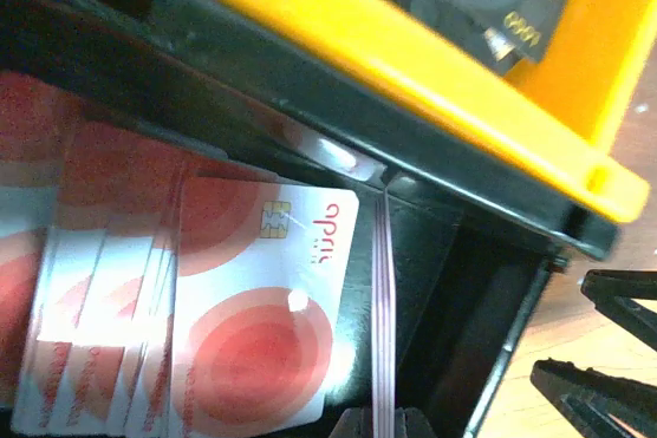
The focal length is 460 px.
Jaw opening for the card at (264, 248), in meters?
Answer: Roughly 0.050 meters
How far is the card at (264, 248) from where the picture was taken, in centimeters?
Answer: Roughly 13.7 centimeters
